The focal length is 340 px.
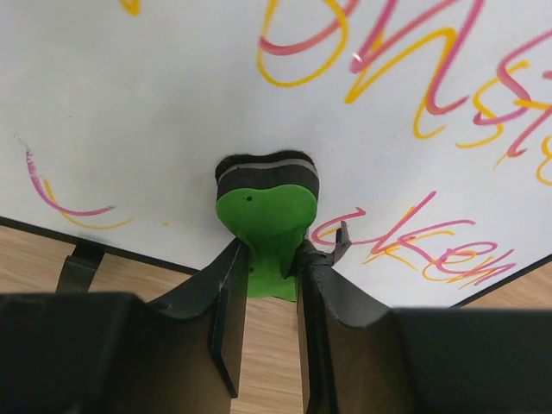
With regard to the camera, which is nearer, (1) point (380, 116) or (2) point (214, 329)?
(2) point (214, 329)

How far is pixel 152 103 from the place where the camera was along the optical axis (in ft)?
0.355

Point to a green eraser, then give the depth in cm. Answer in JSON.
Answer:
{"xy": [267, 211], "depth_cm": 11.9}

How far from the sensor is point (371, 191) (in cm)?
13.7

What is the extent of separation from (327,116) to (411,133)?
3.2 centimetres

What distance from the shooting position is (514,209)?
0.149 m

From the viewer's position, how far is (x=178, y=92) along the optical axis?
0.348 feet

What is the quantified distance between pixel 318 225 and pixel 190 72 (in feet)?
0.271

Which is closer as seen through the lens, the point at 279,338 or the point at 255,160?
the point at 255,160

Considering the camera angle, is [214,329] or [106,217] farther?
[106,217]

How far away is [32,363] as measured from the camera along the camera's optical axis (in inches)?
1.21

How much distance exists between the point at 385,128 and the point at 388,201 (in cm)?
3.6

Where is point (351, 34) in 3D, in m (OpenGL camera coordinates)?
(0.021, 0.049, -0.095)

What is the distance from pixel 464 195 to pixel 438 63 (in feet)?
0.207

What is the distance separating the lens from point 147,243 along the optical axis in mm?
154

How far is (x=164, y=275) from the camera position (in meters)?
0.190

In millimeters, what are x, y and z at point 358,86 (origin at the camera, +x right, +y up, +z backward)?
(26, 38, -106)

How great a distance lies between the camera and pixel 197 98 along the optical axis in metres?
0.107
